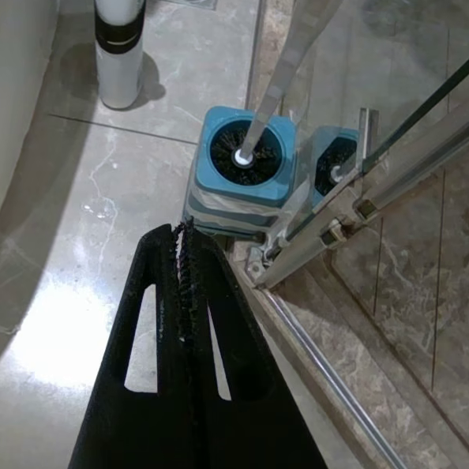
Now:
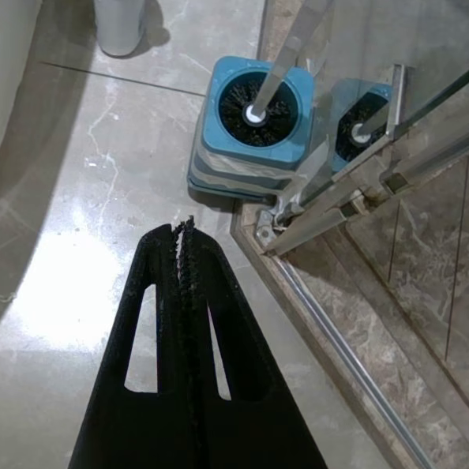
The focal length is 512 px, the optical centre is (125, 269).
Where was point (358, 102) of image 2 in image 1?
[332, 144]
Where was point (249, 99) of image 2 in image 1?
[238, 143]
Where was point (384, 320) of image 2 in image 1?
[371, 351]
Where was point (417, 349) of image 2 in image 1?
[404, 380]
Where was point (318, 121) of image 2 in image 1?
[302, 166]
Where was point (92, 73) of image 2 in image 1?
[94, 123]
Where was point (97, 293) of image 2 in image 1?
[97, 326]
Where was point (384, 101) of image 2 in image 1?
[355, 142]
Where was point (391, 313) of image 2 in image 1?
[377, 345]
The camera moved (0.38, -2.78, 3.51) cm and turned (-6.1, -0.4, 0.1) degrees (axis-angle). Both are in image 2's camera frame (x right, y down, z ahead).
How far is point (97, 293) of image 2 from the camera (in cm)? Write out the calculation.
Match in image 1: (97, 326)
Lens distortion: small
Without the rotation = (97, 326) rotated by (6.1, 0.4, -0.1) degrees = (101, 271)
Parallax in y = 271 − 293 = -22 px
Pixels from centre = 271 − 269 = 2 px
Depth = (focal length × move down − pixels from centre × move ahead) ÷ parallax = (512 × (-2.78) − 2 × 3.51) ÷ (-22) = (-1423.36 − 7.02) ÷ (-22) = -1430.38 ÷ (-22) = 65.0 cm
